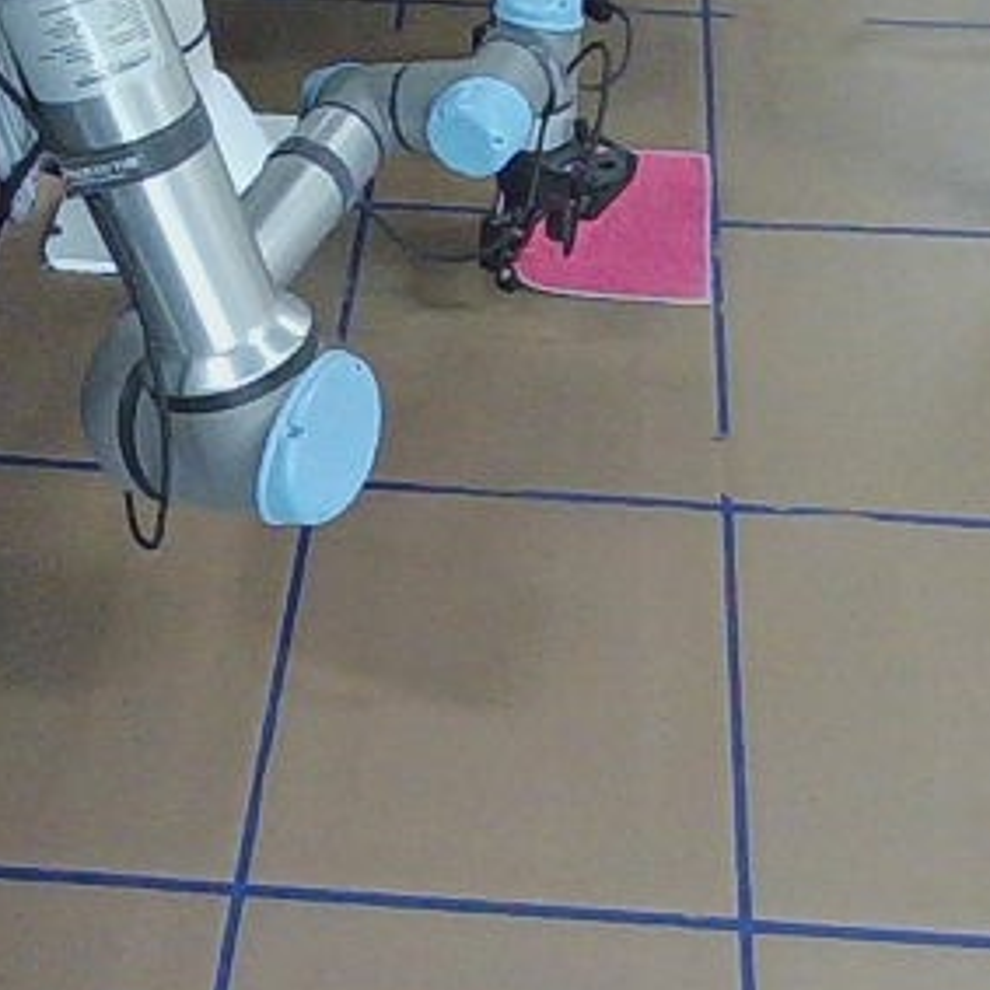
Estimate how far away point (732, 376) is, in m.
1.33
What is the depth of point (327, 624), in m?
1.16
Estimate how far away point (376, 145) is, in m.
1.11
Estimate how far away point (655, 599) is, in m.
1.18
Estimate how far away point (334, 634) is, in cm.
115.3
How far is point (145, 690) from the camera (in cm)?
112.0
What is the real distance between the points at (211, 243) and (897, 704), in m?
0.71
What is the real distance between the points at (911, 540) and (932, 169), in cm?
54.4
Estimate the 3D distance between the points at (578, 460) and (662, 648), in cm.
22.3
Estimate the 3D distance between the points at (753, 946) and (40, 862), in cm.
57.1
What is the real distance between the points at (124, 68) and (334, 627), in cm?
58.0
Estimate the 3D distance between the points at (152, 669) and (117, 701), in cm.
4.0
